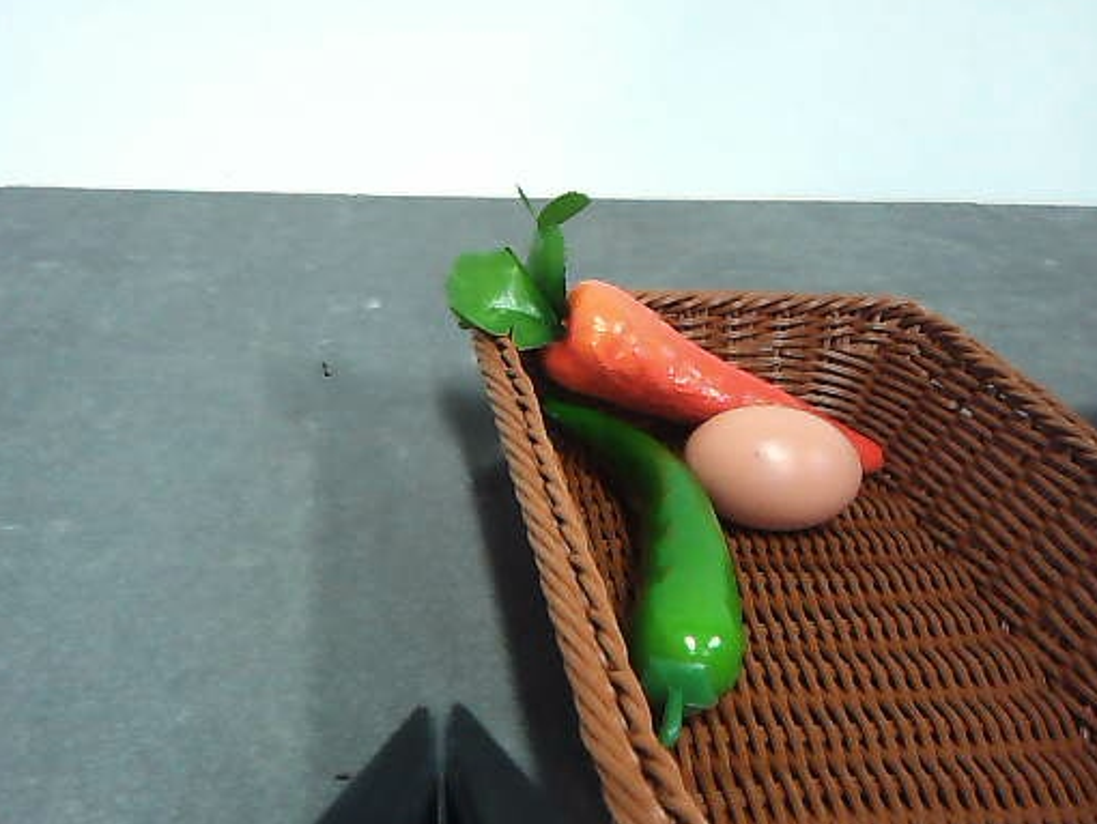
[request] Can the hand, opened 7 centimeters, get around the pinkish-brown egg located at (777,465)? Return a boolean.
[reply] true
[request] Please give distance of the green vegetable located at (500,293) from the green pepper located at (687,635).
[reply] The distance is about 15.4 centimeters.
[request] Okay, the red-orange carrot located at (620,351) versus the green pepper located at (687,635): which one's closer to the camera?
[reply] The green pepper is closer.
